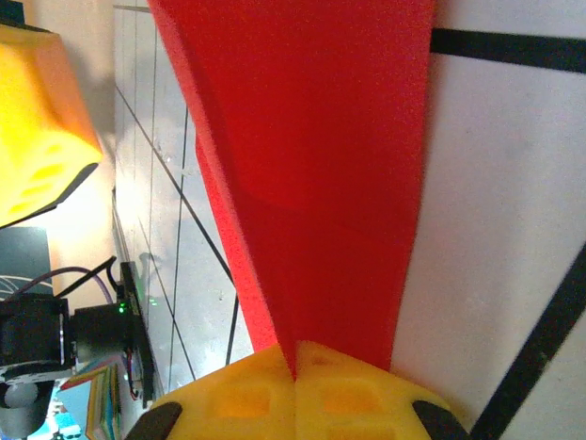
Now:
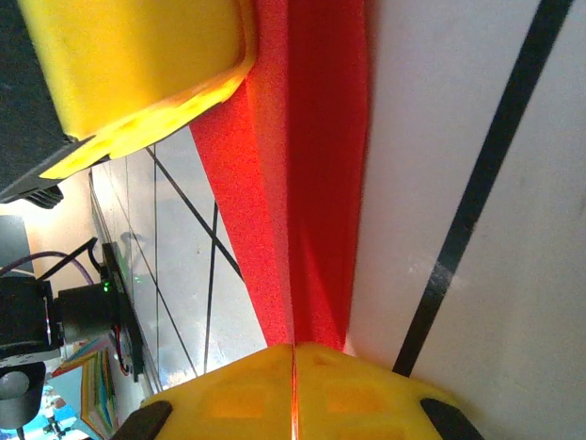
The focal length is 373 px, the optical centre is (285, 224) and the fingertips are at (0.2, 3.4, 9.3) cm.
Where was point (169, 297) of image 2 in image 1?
[182, 321]
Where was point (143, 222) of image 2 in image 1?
[160, 243]
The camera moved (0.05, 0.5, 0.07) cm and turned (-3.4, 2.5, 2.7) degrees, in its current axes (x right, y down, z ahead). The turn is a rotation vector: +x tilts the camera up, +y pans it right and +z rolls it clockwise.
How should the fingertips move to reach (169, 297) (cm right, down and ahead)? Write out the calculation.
In image 1: (182, 321)
Lens distortion: small
Without the rotation = (182, 321) rotated by (3.4, -2.5, -2.7) degrees = (170, 304)
Shift in y = 304 - 297 = 7 px, too small to triangulate
Depth ~ 24.6 cm
Right of the camera = (x - centre x) * depth / focal length = (169 - 285) * 24.6 / 373 = -7.7 cm
Down from the camera = (y - centre y) * depth / focal length = (297 - 224) * 24.6 / 373 = 4.8 cm
From the fingertips = (right, down, depth) - fingertips = (-7.7, 4.8, 24.6) - (0.2, 3.4, 9.3) = (-7.9, 1.4, 15.3) cm
Between the fingers? no
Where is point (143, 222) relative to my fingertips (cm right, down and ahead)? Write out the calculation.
In image 1: (160, 243)
Lens distortion: small
Without the rotation = (160, 243) rotated by (3.4, -2.5, -2.7) degrees = (142, 227)
Shift in y = 227 - 222 = 5 px, too small to triangulate
Depth ~ 29.2 cm
Right of the camera = (x - centre x) * depth / focal length = (143 - 285) * 29.2 / 373 = -11.1 cm
Down from the camera = (y - centre y) * depth / focal length = (222 - 224) * 29.2 / 373 = -0.2 cm
From the fingertips = (right, down, depth) - fingertips = (-11.1, -0.2, 29.2) - (0.2, 3.4, 9.3) = (-11.3, -3.6, 19.9) cm
Between the fingers? no
